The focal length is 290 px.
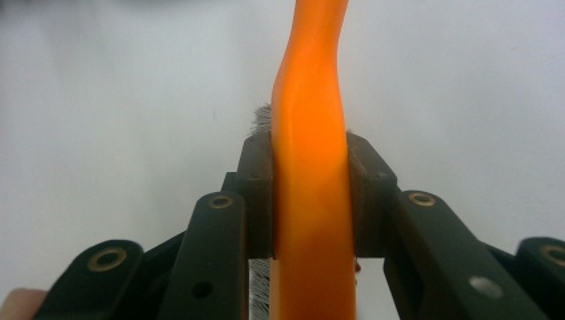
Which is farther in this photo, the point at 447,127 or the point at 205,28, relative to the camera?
the point at 205,28

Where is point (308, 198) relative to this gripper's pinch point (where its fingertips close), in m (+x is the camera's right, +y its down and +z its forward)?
(-0.002, 0.004, -0.033)

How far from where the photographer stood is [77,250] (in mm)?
185

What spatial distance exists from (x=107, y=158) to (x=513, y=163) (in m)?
0.262

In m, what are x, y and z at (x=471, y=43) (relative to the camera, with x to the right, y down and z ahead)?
(0.129, -0.079, 0.196)

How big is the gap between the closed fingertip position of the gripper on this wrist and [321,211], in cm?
3.3

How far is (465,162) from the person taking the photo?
17.5 centimetres

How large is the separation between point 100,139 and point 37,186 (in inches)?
2.06

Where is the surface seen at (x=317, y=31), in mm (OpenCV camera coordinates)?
(9, -33, 74)

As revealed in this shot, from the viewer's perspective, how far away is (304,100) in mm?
76

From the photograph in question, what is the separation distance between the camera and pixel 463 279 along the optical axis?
0.048 meters

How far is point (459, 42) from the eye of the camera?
19.7 centimetres

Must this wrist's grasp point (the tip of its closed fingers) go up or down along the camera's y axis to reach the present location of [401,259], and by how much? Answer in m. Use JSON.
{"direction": "down", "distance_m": 0.017}

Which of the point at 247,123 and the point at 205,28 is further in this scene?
the point at 205,28

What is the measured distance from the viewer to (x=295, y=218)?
80mm

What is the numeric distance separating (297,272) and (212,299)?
0.124ft

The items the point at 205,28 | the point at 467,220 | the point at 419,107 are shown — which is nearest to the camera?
the point at 467,220

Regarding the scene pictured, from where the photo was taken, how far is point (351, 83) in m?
0.197

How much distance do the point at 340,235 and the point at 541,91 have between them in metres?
0.192

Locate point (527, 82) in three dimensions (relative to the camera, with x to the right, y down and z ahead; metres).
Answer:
(0.158, -0.050, 0.185)

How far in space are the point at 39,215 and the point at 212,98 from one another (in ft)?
0.462

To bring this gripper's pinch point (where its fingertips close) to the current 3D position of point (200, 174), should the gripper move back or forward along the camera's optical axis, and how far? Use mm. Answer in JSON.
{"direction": "forward", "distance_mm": 78}

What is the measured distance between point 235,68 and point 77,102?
0.121 meters

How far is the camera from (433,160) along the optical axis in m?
0.177

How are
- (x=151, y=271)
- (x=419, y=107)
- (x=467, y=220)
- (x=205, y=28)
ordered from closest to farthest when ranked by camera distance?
1. (x=151, y=271)
2. (x=467, y=220)
3. (x=419, y=107)
4. (x=205, y=28)

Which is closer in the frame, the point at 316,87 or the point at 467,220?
the point at 316,87

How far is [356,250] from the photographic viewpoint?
0.080 metres
